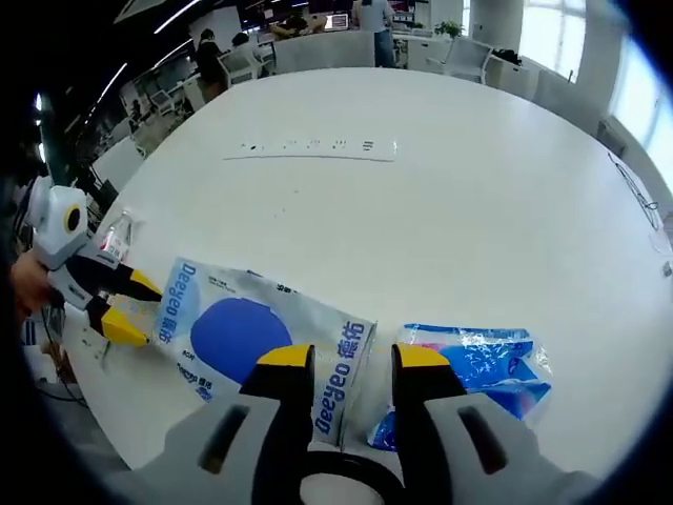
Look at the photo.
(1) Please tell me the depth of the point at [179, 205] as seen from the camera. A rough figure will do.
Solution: The point at [179, 205] sits about 11 inches away.
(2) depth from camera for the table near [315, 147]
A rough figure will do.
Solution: Roughly 12 inches.
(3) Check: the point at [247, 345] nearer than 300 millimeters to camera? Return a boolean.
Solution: True
